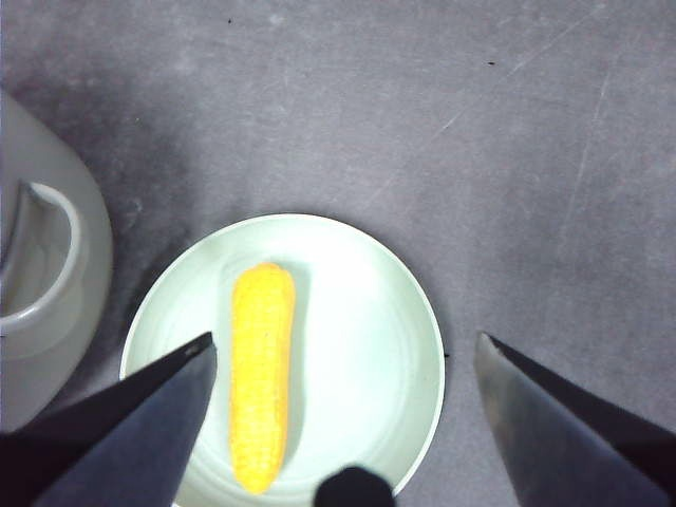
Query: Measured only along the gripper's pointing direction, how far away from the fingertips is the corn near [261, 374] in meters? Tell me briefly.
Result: The corn near [261, 374]: 0.121 m.
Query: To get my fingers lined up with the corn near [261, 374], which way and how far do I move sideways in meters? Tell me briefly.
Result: Looks like 0.050 m to the left.
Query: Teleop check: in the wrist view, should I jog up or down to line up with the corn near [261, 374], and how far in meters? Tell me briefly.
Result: Roughly 0.097 m down.
